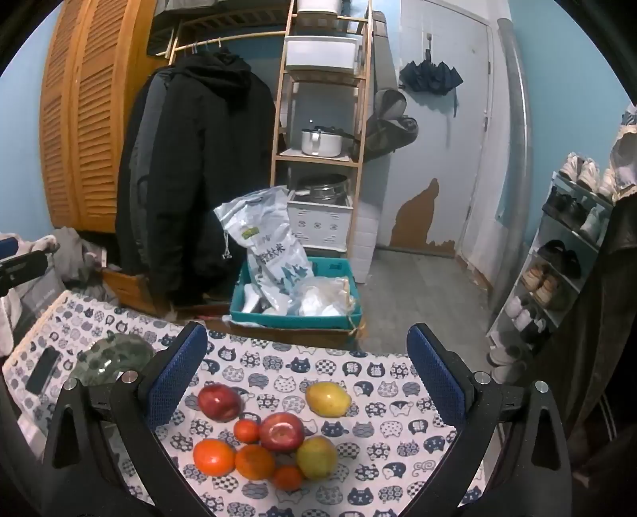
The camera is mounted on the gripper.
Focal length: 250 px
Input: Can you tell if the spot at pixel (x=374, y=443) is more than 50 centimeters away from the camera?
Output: No
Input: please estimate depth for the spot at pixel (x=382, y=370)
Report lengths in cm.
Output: ~44.6 centimeters
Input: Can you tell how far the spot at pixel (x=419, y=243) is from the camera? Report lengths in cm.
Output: ~170.3 centimeters
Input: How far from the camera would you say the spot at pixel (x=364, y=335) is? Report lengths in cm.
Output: ~102.4 centimeters
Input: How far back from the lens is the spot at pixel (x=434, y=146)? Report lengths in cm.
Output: ~134.1 centimeters
